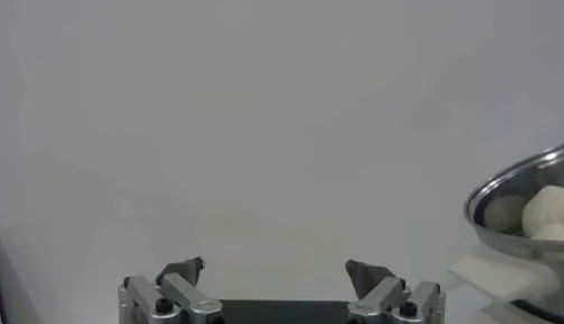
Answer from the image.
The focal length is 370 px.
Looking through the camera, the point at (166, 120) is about 26.1 inches away.
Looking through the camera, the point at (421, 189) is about 26.6 inches away.
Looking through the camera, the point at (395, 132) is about 26.3 inches away.
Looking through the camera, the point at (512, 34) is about 25.9 inches away.
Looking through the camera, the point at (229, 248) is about 26.8 inches away.
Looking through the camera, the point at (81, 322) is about 27.0 inches away.
